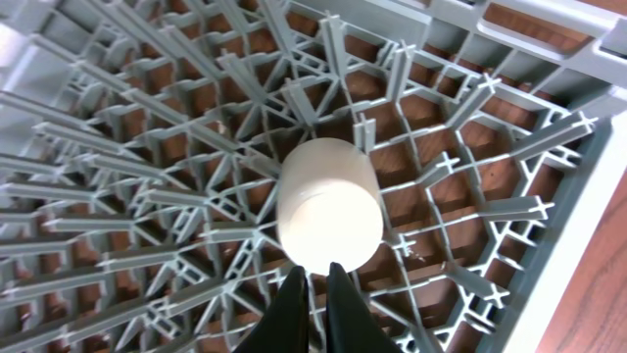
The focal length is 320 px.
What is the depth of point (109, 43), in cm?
33.4
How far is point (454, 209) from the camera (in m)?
0.264
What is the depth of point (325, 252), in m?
0.164
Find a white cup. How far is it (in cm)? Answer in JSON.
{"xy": [329, 219], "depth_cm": 16.5}
